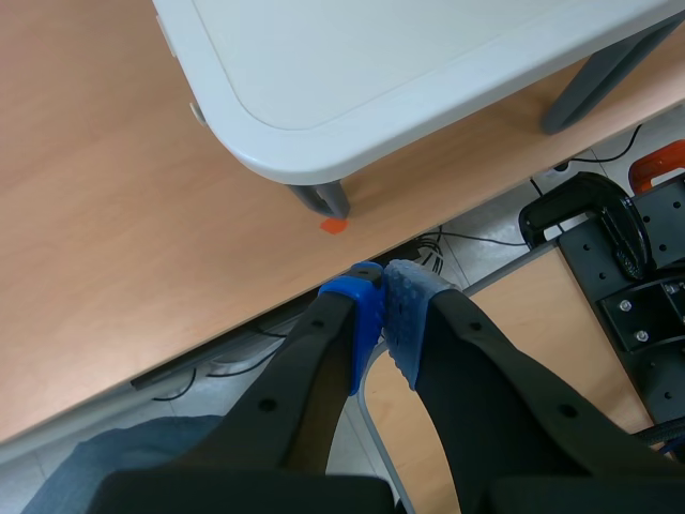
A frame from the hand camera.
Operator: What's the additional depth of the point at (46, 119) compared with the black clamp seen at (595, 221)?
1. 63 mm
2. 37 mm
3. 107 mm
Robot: 3
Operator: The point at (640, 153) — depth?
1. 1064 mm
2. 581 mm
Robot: 1
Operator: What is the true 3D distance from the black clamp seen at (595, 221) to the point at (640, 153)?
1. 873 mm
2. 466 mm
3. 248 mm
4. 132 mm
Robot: 1
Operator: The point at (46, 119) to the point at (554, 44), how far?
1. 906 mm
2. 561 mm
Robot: 2
